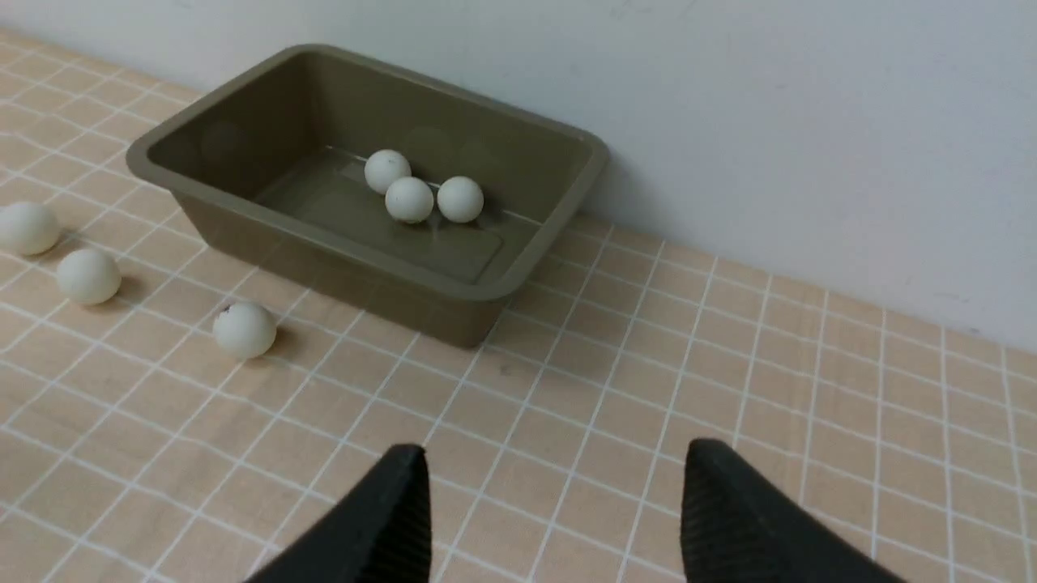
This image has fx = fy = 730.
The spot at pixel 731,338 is 0.000 m above the table.
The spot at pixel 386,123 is 0.055 m above the table.
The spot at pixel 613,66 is 0.149 m above the table.
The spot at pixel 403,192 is 0.045 m above the table.
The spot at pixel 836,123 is 0.150 m above the table.
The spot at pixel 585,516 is 0.000 m above the table.
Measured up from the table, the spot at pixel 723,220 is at 0.038 m.
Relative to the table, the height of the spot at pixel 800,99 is 0.162 m.
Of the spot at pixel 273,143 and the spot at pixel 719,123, the spot at pixel 273,143 is lower.
